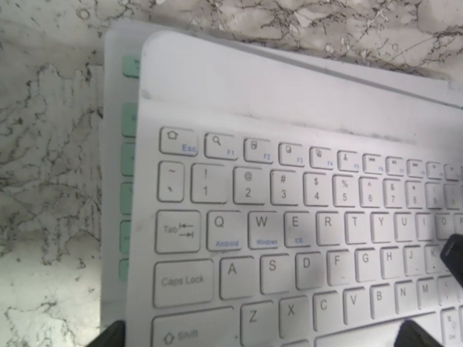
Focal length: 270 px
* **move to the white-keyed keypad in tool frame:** Right 18 mm; up 23 mm; forward 27 mm
